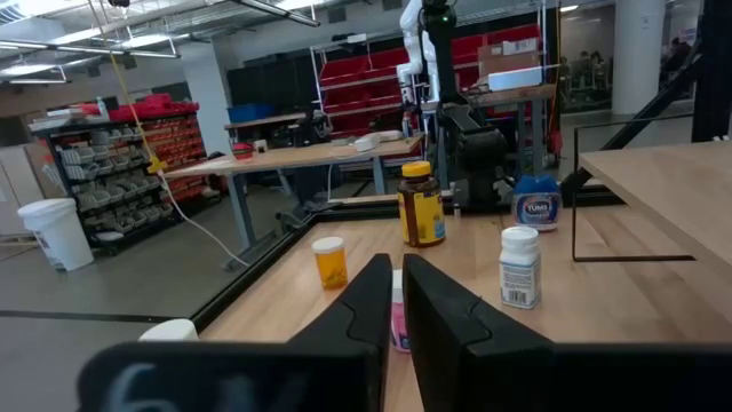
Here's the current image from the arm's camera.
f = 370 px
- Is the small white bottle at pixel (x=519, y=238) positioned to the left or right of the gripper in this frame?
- right
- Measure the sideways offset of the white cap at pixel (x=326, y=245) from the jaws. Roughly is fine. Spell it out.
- left by seven centimetres
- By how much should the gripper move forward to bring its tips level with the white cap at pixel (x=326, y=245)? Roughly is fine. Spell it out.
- thirty-eight centimetres
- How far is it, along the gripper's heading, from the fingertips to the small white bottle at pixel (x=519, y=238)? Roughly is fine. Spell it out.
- twenty-eight centimetres
